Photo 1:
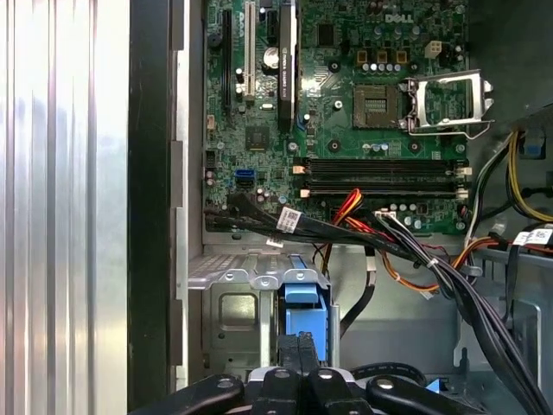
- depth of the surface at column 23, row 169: 329 mm
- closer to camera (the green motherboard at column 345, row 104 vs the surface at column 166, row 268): the surface at column 166, row 268
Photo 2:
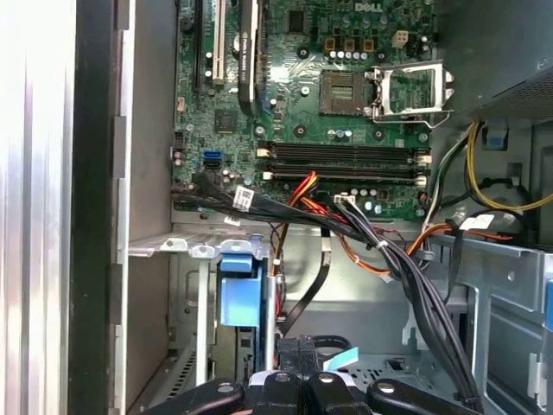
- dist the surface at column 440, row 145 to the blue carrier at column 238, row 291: 260 mm
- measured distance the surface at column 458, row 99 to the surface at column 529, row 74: 81 mm
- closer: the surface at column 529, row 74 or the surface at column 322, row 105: the surface at column 529, row 74
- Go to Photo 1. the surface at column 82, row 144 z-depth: 331 mm
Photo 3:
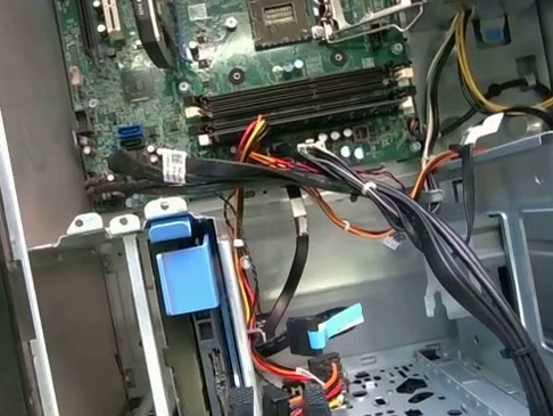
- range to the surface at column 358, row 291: 346 mm
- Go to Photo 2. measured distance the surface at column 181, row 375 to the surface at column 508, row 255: 255 mm
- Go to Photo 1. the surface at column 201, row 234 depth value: 320 mm
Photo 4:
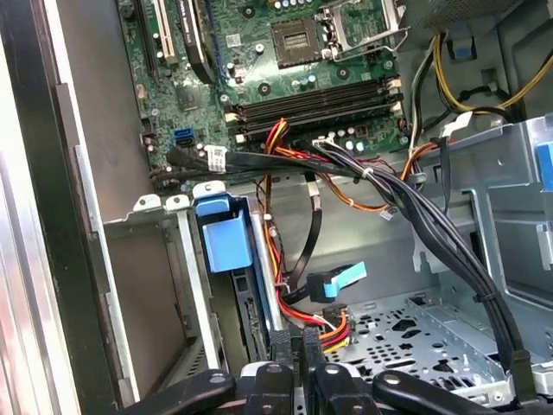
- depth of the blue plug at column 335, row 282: 160 mm
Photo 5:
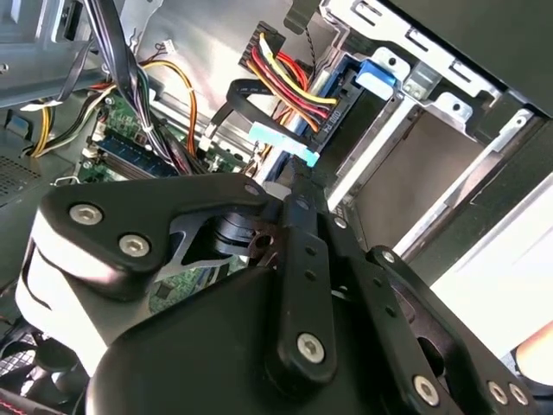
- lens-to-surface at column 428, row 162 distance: 233 mm
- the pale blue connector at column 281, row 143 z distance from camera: 163 mm
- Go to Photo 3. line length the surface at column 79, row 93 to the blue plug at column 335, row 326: 256 mm
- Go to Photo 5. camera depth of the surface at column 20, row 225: 307 mm
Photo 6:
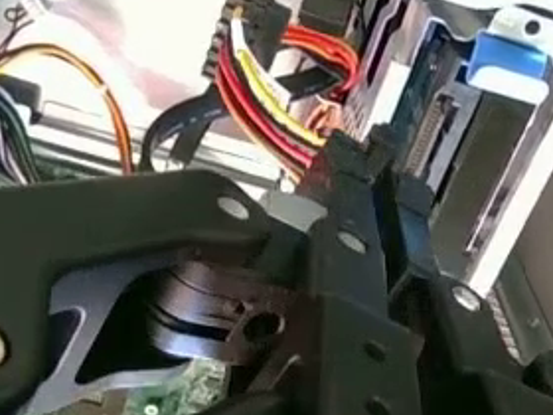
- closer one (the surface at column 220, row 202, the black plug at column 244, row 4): the surface at column 220, row 202
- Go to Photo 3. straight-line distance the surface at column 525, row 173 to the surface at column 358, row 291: 156 mm
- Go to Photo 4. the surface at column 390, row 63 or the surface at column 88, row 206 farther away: the surface at column 390, row 63
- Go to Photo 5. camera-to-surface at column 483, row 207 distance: 154 mm
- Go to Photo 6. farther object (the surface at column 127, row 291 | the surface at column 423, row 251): the surface at column 423, row 251
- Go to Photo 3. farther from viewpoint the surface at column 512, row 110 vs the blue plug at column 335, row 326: the surface at column 512, row 110
